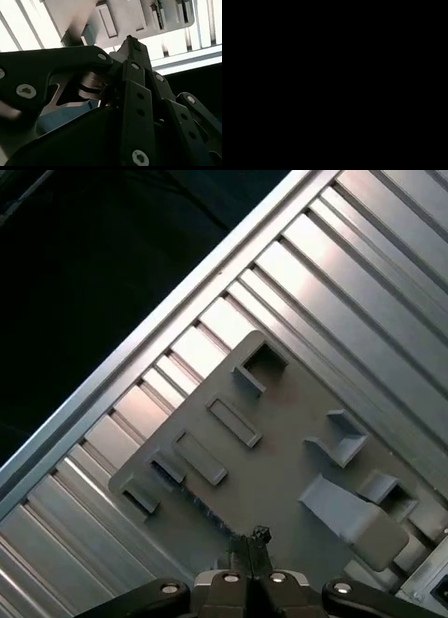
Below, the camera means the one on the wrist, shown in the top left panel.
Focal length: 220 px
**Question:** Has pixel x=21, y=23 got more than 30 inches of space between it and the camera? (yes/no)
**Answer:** no

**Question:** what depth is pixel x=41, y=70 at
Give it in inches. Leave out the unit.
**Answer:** 3.5

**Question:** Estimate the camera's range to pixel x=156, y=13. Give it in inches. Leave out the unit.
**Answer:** 11.9

